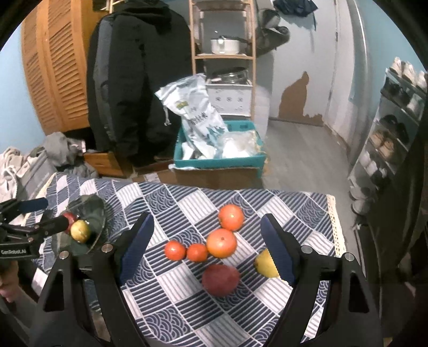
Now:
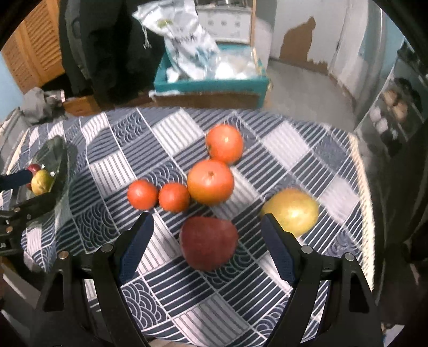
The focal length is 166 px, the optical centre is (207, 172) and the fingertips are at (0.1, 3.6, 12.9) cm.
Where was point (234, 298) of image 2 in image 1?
[238, 317]
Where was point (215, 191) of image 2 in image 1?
[224, 249]
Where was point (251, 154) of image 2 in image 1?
[249, 222]
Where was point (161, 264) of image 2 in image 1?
[188, 296]
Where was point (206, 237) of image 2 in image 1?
[220, 276]
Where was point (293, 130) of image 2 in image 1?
[281, 201]
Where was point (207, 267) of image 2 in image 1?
[220, 295]
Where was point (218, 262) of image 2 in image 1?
[227, 292]
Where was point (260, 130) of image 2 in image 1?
[256, 204]
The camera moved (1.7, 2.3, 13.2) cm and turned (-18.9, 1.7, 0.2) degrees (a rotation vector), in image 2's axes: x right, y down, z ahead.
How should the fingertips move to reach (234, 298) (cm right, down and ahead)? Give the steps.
Same point in image 1: (238, 317)
Lens distortion: too large to triangulate
Estimated depth ~ 17.3 cm
Right of the camera ~ 3.7 cm
Down from the camera ~ 17.1 cm
From the fingertips = (right, down, depth) - fingertips = (3.7, 17.1, 17.3) - (0.1, 3.6, 12.9) = (3.6, 13.5, 4.4) cm
Between the fingers? no
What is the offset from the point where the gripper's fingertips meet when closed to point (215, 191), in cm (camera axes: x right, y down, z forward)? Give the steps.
Same point in image 1: (224, 249)
Lens distortion: small
With the camera's turn undone = (224, 249) rotated by (18.9, -1.7, -0.2) degrees = (218, 189)
Shift in x = 218 - 215 = 3 px, too small to triangulate
Estimated depth ~ 21.3 cm
Right of the camera = (x - centre x) * depth / focal length = (215 - 207) * 21.3 / 166 = 1.0 cm
Down from the camera = (y - centre y) * depth / focal length = (191 - 172) * 21.3 / 166 = 2.4 cm
From the fingertips = (right, down, depth) - fingertips = (1.0, 2.4, 21.3) - (0.1, 3.6, 12.9) = (0.9, -1.2, 8.4) cm
Between the fingers? no
